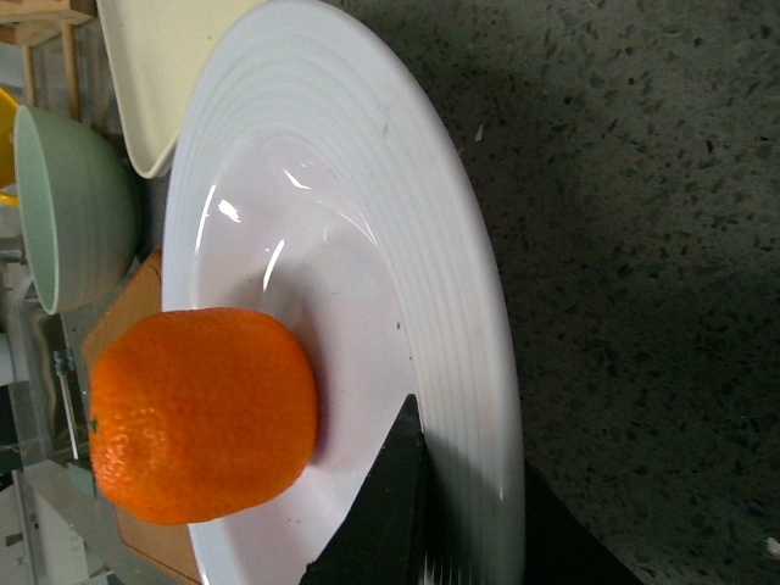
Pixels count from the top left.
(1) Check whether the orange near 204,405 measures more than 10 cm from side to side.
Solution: No
